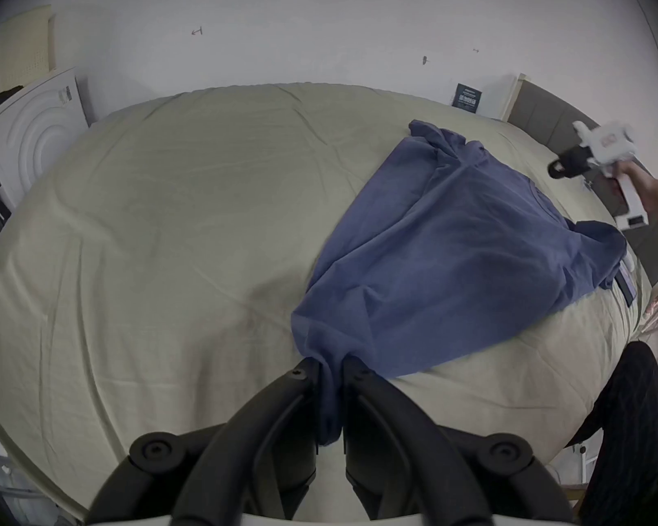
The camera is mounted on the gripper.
Compared to the point at (332, 303), how much farther from the lens is the point at (382, 91)? Report lengths in millimeters.
585 mm farther.
Out of the point at (312, 143) and the point at (205, 275), which is closer in?
It looks like the point at (205, 275) is nearer.
What's the camera depth reading for the point at (168, 190)? Report lengths in millimeters.
Approximately 245 mm.
